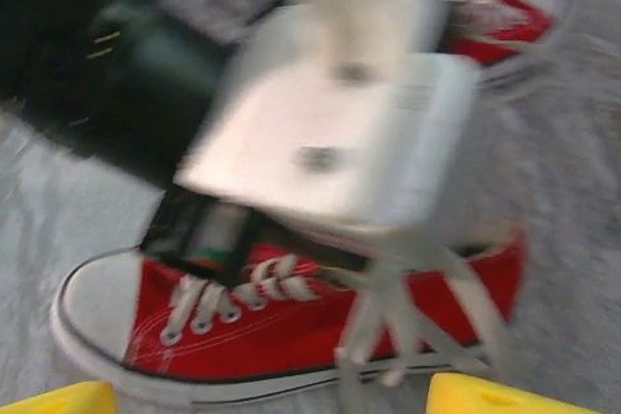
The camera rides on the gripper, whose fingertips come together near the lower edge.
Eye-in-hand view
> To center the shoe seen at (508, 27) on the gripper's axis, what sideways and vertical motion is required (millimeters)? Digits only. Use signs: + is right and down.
204, -31
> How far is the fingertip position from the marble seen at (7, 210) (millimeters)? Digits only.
348
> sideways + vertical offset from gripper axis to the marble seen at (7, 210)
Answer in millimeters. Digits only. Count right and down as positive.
-195, 89
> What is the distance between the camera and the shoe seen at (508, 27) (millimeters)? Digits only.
424
